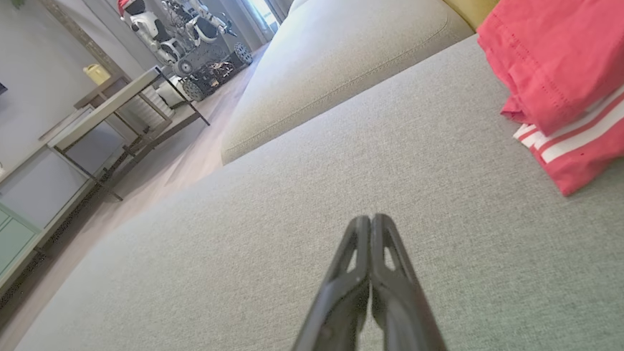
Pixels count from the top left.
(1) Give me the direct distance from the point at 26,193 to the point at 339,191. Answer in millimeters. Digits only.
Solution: 2586
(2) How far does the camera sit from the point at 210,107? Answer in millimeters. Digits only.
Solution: 2960
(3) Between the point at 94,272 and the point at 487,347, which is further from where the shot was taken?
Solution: point at 94,272
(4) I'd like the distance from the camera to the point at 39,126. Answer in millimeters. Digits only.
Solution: 2727
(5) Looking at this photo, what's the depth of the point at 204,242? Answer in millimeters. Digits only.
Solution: 379
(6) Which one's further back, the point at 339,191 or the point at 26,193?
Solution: point at 26,193
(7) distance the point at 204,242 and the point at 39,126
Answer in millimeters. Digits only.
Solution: 2967
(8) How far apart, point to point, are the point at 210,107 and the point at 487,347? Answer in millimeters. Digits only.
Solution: 2999
